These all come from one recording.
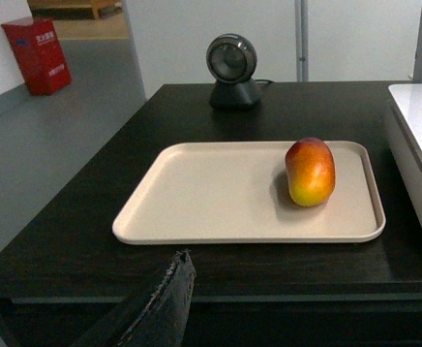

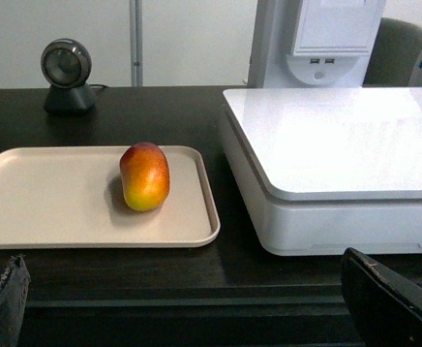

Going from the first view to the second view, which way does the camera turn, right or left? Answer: right
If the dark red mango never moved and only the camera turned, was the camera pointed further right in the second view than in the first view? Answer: yes
